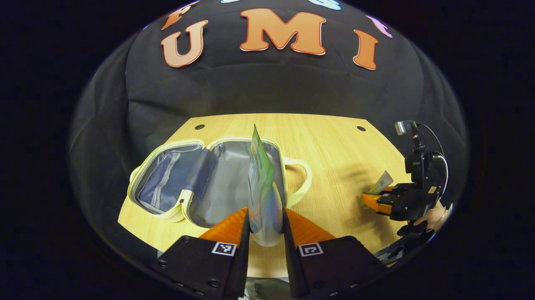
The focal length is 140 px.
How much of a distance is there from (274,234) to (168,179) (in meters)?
0.368

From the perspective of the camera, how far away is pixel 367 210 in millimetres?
253

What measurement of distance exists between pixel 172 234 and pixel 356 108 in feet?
3.350

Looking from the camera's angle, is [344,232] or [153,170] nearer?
[344,232]

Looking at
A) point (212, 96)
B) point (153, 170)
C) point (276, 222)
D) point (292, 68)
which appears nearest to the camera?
point (276, 222)

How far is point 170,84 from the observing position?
1.677 ft

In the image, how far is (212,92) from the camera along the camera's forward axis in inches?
23.09

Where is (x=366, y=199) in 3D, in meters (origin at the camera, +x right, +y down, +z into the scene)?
(0.239, 0.128, 0.234)

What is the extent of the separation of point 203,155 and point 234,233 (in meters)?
0.310

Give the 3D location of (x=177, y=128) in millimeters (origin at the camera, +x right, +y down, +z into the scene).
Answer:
(-588, -180, 724)

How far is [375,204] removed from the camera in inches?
7.75

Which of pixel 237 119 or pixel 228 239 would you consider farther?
pixel 237 119

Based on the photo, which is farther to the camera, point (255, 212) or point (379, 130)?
point (379, 130)

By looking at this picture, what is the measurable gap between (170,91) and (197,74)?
0.211 m

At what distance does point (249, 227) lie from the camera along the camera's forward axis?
10.5 centimetres

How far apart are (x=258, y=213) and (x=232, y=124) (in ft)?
2.031

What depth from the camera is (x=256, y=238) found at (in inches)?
4.04

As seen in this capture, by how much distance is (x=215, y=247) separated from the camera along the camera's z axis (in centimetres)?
6.1

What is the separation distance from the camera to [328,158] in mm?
429

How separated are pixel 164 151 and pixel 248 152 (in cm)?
32.8

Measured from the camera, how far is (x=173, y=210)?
206 millimetres

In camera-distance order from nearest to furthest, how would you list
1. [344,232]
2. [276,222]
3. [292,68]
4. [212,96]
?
1. [276,222]
2. [344,232]
3. [292,68]
4. [212,96]

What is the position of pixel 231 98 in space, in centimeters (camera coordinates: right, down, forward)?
(-17.8, -31.7, 61.9)
